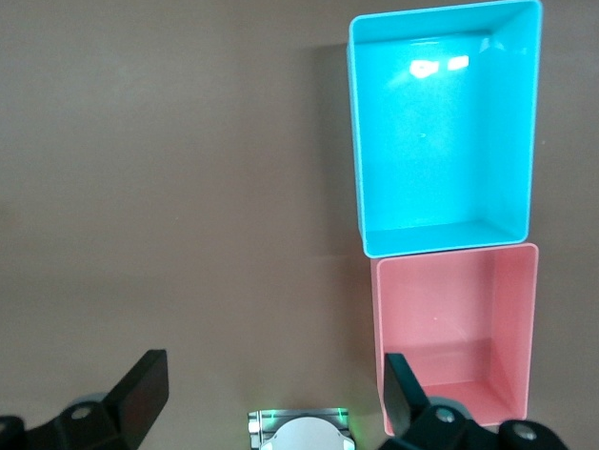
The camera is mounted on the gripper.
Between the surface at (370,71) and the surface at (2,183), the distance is 620mm.
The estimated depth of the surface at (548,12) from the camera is 548mm.
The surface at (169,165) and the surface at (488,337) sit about 648mm from each other.
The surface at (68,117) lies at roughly 578mm from the camera.
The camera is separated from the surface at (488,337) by 683mm.
